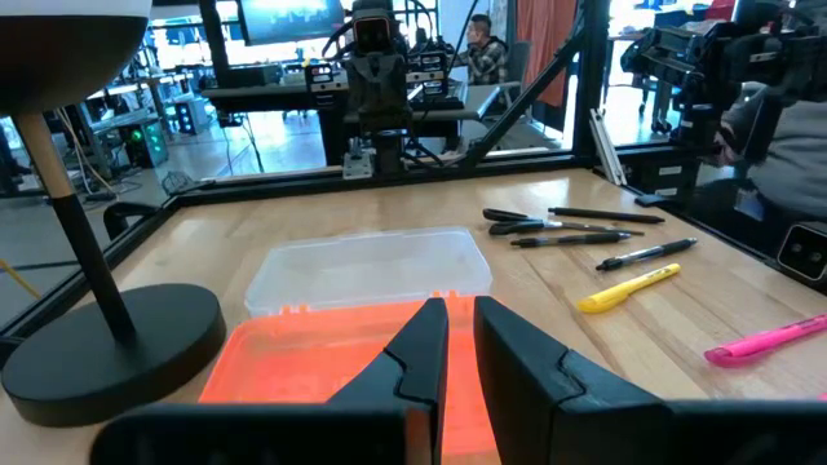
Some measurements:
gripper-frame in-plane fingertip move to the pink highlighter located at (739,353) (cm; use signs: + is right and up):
[23, -13]
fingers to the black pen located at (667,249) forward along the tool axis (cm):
34
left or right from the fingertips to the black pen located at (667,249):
right
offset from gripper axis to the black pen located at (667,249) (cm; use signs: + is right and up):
[27, -12]
